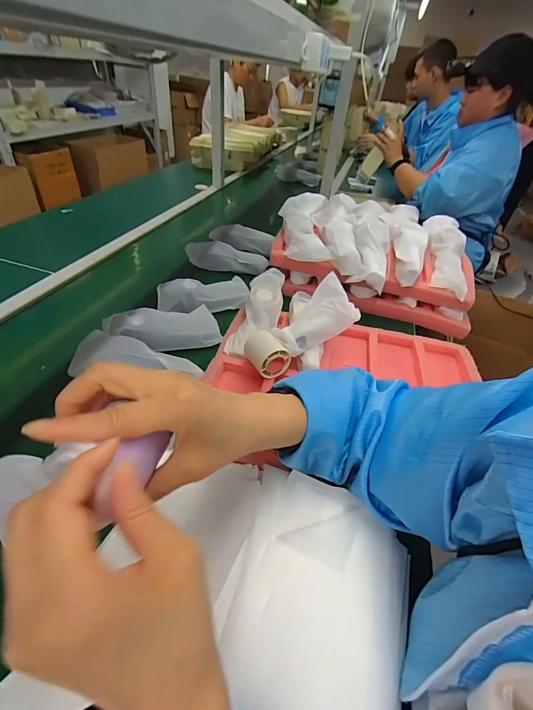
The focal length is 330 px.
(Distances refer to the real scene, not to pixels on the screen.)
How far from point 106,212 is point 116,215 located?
0.116 ft

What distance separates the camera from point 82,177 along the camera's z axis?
219.8cm

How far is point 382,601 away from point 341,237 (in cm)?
58.5

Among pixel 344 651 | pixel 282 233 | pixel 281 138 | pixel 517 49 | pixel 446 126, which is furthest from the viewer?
pixel 281 138

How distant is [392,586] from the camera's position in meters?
0.295

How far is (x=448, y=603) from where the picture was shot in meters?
0.233

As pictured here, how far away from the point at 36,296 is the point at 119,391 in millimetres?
551

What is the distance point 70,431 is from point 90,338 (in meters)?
0.363

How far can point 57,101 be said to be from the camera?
6.778 feet

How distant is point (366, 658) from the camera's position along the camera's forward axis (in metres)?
0.255

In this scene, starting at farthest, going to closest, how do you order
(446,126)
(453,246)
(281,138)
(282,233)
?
(281,138) → (446,126) → (282,233) → (453,246)

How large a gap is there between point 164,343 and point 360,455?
358mm

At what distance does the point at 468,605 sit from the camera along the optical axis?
211mm

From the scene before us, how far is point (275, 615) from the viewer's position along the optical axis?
27.0 cm

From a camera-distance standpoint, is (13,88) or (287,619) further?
(13,88)

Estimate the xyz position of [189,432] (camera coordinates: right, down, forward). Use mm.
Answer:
(-50, 50, 211)

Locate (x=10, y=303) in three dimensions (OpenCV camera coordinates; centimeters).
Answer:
(-45.7, -9.2, 58.1)

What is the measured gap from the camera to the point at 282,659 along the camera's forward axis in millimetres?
251

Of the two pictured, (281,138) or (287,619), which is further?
(281,138)

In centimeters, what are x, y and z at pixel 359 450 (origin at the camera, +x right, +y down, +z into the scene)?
(9.3, 9.6, 32.6)

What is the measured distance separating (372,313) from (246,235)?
37.6 centimetres

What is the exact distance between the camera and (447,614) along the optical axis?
23.0cm

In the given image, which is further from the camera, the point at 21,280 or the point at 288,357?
the point at 21,280
